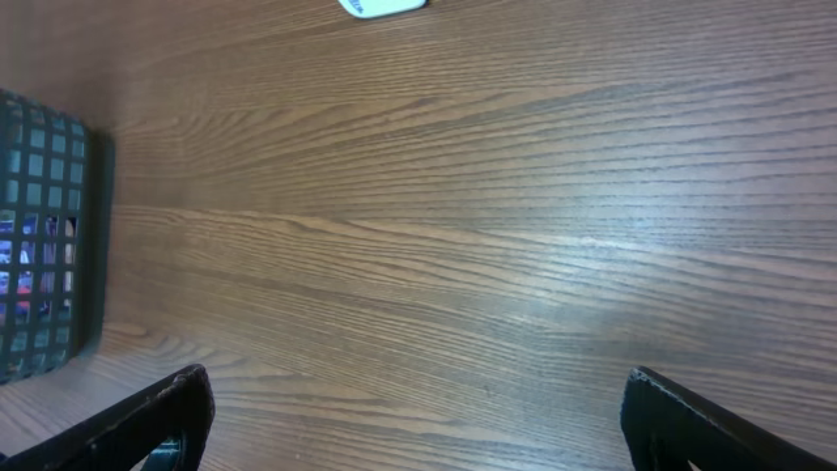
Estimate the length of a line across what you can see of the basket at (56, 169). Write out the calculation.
Physical span ≈ 33.3 cm
Edges: (56, 111), (56, 366)
Span in pixels = 366 - 111 = 255 px
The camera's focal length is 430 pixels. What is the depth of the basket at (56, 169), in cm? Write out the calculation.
Depth = focal length · physical span / span in pixels = 430 · 33.3 / 255 = 56.2 cm
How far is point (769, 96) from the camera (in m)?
0.282
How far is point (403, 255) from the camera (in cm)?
39.6
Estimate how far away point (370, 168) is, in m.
0.419
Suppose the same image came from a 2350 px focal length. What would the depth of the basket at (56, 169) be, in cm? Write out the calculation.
Depth = focal length · physical span / span in pixels = 2350 · 33.3 / 255 = 306.9 cm
